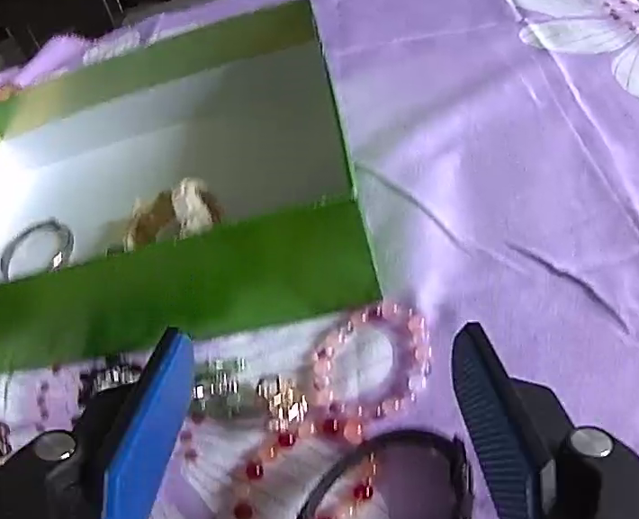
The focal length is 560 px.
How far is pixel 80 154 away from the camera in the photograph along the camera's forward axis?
0.415 metres

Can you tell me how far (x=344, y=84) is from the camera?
1.295ft

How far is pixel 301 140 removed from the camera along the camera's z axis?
1.175ft

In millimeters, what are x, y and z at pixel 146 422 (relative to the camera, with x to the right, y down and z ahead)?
(-30, 29, 90)

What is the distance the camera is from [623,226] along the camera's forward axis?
0.836 feet

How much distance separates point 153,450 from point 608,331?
8.07 inches

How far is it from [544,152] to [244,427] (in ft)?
0.732

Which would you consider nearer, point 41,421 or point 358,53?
point 41,421

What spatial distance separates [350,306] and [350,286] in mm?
16

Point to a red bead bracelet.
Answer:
(282, 475)

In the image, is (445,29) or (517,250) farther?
(445,29)

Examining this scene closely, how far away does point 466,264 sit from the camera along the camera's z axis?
0.267m

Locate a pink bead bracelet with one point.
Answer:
(372,358)

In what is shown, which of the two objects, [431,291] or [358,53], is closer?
[431,291]

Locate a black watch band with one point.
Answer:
(390, 511)

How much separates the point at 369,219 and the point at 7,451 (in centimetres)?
23.6

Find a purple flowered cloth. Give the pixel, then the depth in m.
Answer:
[561,187], 0.283 m

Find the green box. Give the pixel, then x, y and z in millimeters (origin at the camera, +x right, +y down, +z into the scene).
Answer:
(156, 295), at (-73, 17, 241)

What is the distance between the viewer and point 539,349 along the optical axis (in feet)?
0.747

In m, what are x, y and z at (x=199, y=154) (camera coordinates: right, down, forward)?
(-0.084, -0.073, 0.376)

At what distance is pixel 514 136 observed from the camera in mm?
316

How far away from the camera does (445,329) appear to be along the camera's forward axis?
9.74 inches
